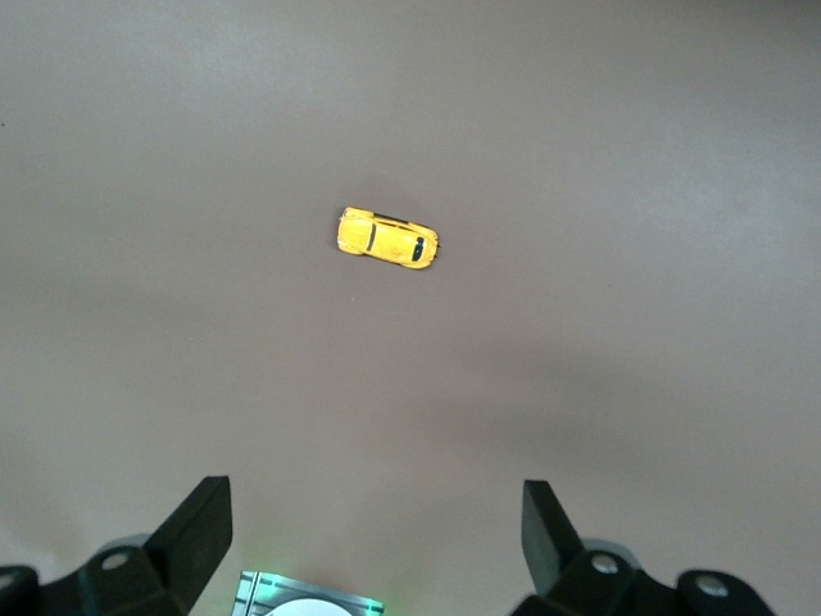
Input: how long is the thing, the car
[A] 10.9 centimetres
[B] 6.3 centimetres
Output: A
Input: Teleop here, how wide is the car so I can set the jaws?
[A] 2.0 centimetres
[B] 9.5 centimetres
[C] 4.3 centimetres
[D] 20.7 centimetres
Output: C
